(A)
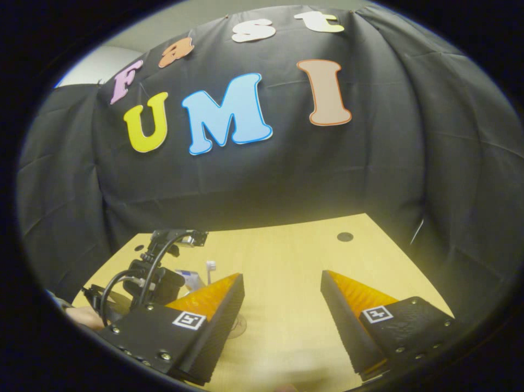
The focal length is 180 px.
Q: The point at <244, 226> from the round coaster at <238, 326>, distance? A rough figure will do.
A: roughly 509 millimetres
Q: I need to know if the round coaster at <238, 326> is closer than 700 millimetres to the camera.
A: yep
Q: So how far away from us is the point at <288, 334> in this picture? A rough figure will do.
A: roughly 254 millimetres
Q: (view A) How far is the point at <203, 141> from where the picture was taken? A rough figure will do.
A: roughly 651 millimetres
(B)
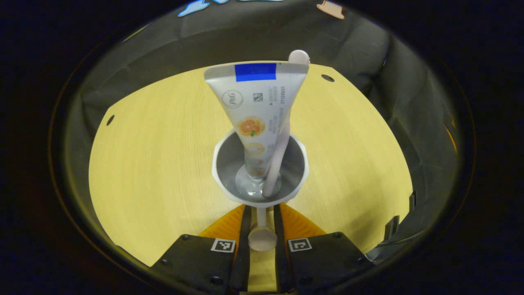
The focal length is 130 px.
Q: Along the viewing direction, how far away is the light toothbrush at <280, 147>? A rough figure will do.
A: roughly 102 millimetres
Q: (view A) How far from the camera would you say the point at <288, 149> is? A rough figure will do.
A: roughly 593 millimetres
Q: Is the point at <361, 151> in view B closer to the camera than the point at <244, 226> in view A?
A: yep
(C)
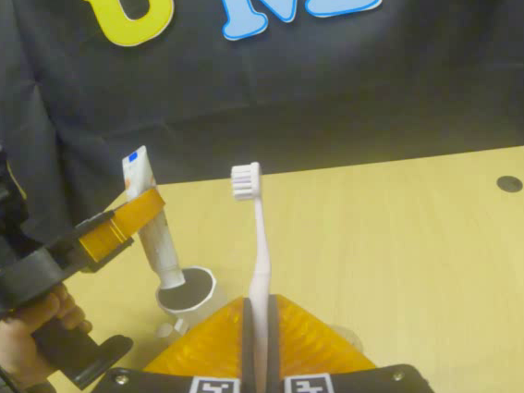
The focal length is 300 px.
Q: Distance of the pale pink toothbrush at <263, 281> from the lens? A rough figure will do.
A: roughly 149 millimetres
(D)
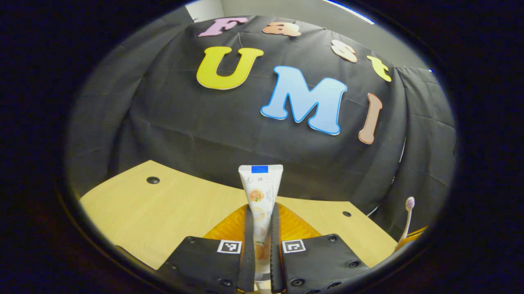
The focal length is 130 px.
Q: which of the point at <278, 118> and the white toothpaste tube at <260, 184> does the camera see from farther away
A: the point at <278, 118>
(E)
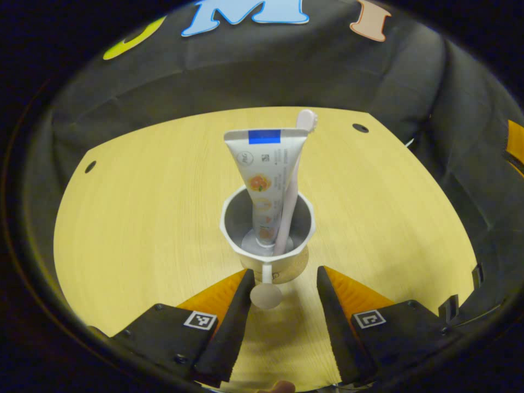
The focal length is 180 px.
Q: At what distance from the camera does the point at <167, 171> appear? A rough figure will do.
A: roughly 360 millimetres
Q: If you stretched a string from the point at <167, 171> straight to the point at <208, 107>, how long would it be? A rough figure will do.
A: roughly 311 millimetres
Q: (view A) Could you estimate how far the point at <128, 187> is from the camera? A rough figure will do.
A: roughly 820 millimetres
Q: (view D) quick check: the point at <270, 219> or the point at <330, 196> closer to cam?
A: the point at <270, 219>
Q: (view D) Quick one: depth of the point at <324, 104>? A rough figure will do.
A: roughly 507 millimetres
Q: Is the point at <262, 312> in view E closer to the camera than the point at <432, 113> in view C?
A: yep
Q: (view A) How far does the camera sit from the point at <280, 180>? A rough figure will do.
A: roughly 651 millimetres
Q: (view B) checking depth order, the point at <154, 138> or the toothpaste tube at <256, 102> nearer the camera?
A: the toothpaste tube at <256, 102>
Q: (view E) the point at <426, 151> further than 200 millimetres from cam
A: yep
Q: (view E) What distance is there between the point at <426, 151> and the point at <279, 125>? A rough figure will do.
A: roughly 700 millimetres
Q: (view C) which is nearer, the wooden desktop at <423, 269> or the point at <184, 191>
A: the wooden desktop at <423, 269>
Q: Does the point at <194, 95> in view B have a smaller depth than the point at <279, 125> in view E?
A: yep
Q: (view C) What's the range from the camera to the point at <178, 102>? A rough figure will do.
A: roughly 755 millimetres
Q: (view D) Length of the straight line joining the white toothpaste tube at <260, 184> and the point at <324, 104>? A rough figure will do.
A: roughly 555 millimetres
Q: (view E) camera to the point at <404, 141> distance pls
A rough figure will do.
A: roughly 654 millimetres
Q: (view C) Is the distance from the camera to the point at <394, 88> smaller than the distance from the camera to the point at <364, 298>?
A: nope
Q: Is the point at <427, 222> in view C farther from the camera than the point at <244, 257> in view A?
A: nope
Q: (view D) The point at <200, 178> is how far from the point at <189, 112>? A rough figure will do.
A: roughly 367 millimetres
